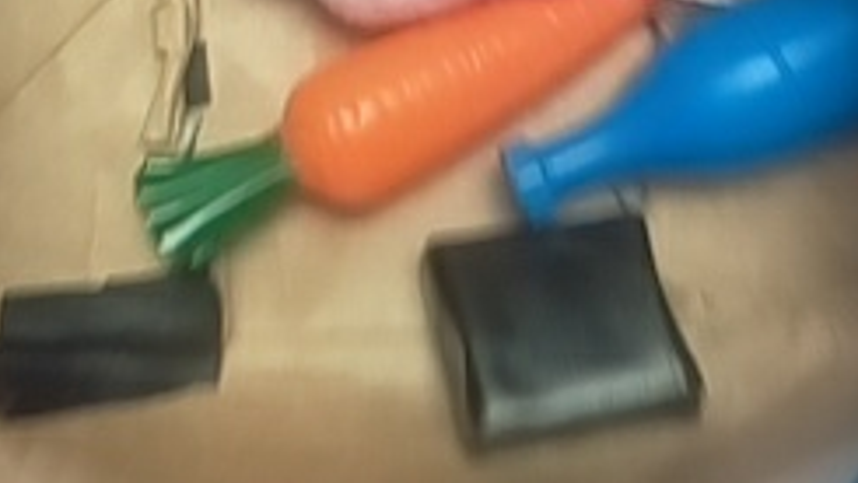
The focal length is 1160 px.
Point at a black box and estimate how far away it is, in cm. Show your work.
Position in the image: (558, 327)
Edge pixels: (437, 351), (671, 310)
Size in pixels = √((671 - 437)² + (351 - 310)²) = 238 px
Real size ≈ 4.7 cm
Depth = focal length × real size / size in pixels = 1160 × 4.7 / 238 = 22.9 cm
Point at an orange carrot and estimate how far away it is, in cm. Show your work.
Position in the image: (436, 96)
Edge pixels: (366, 47), (429, 172)
Size in pixels = √((429 - 366)² + (172 - 47)²) = 140 px
Real size ≈ 2.8 cm
Depth = focal length × real size / size in pixels = 1160 × 2.8 / 140 = 23.2 cm
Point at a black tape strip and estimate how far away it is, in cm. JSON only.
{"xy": [106, 344], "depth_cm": 24.5}
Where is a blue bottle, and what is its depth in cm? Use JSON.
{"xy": [786, 78], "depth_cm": 22.5}
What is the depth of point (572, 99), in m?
0.254
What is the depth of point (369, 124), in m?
0.230
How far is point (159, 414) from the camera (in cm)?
24.5
